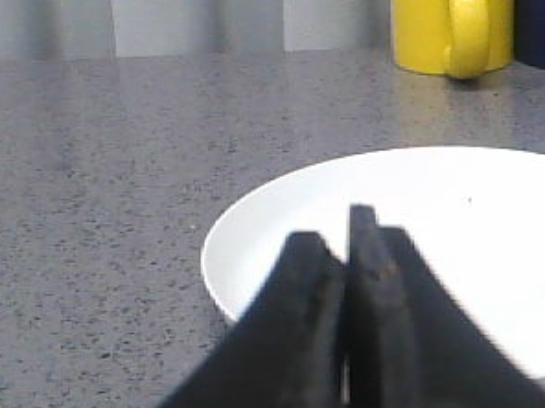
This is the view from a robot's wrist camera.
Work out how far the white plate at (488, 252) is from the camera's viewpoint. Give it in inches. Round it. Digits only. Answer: 15
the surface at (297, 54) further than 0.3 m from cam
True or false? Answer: true
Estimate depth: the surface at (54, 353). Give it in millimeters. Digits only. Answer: 334
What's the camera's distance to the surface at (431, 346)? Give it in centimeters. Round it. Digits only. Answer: 9
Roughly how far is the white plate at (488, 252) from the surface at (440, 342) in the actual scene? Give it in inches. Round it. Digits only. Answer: 11
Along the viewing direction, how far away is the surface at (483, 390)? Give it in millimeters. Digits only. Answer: 79
